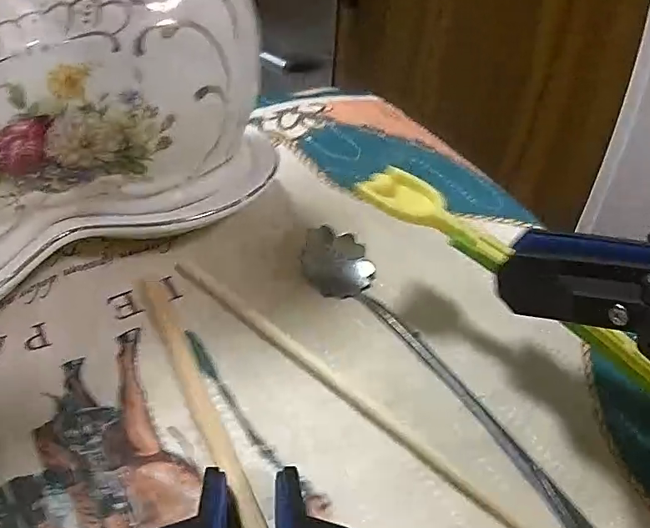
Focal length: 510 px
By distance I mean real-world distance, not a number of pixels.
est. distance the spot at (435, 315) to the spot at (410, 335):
1.5 cm
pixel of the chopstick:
(204, 399)
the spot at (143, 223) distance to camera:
16.6 cm
